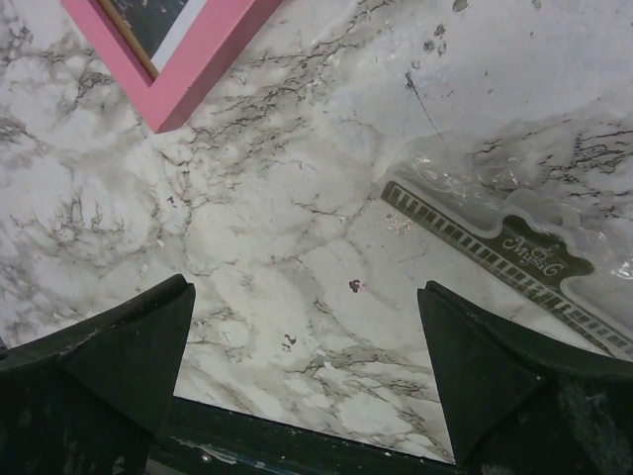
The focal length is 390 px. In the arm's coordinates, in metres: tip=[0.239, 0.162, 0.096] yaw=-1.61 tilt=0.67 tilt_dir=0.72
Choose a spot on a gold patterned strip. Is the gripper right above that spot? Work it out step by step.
Gold patterned strip: at (495, 247)
Spot straight below the gripper: (381, 222)
Gap right in the image ≈ 0.060 m
Gap up in the image ≈ 0.000 m
Image right, in the arm's axes = (cos(yaw), sin(yaw)) = (cos(-1.61), sin(-1.61)) = (-0.039, -0.999)
Image up, in the arm's axes = (-sin(yaw), cos(yaw)) = (0.999, -0.039)
Move = gap right × image right + gap up × image up = 0.060 × (-0.039, -0.999) + 0.000 × (0.999, -0.039) = (-0.002, -0.060) m
Target = tip + move = (0.239, 0.162) + (-0.002, -0.060) = (0.237, 0.102) m
Distance to move = √((-0.002)² + (-0.060)²) = 0.060 m
Lined up (within 0.02 m)? 0.060 ≥ 0.02, so no
